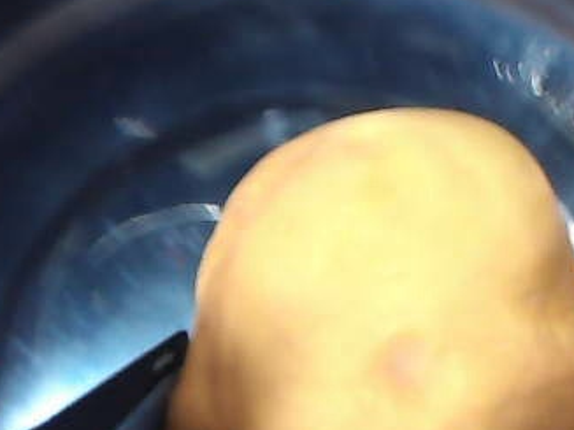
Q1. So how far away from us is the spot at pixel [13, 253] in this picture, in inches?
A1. 7.2 in

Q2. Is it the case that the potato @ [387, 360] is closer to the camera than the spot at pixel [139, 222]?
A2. yes

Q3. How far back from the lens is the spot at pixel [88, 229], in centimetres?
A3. 18.6 cm

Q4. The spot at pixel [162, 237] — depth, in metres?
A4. 0.188 m

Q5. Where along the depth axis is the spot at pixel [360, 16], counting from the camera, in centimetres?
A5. 15.0 cm

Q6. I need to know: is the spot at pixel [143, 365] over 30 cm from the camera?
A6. no

